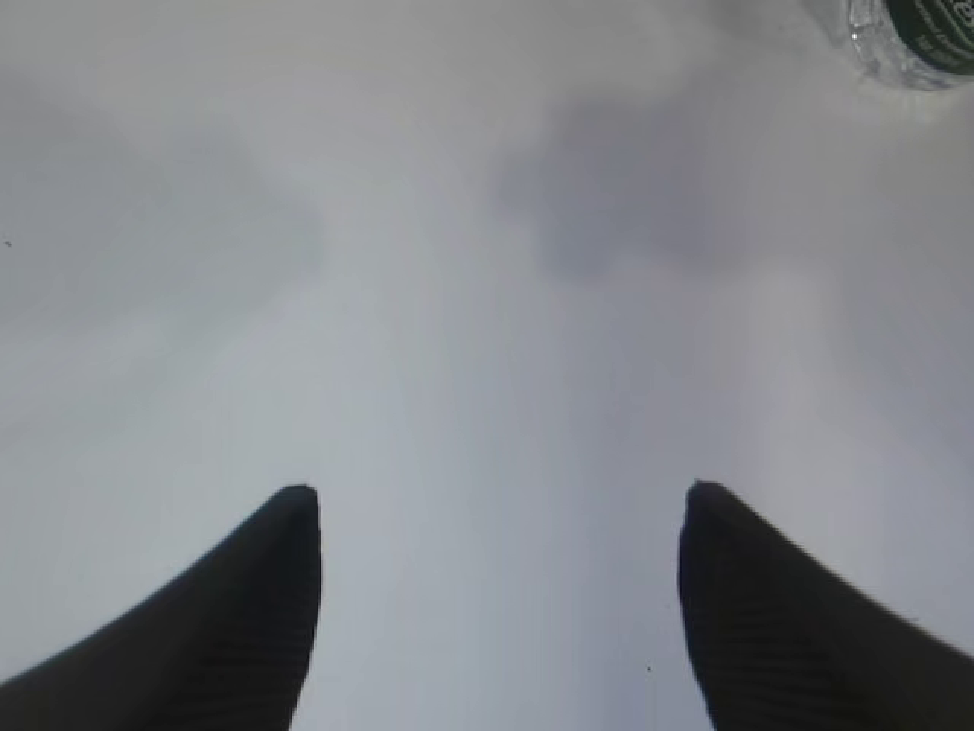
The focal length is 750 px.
Measured against the claw, the bottle at (915,44) lies right.
The approach-axis offset between the TCP and the bottle at (915,44) is 17.2 cm.
On the wrist cam picture, the bottle at (915,44) is away from where the fingers aim, vertically, by 7.4 cm up.
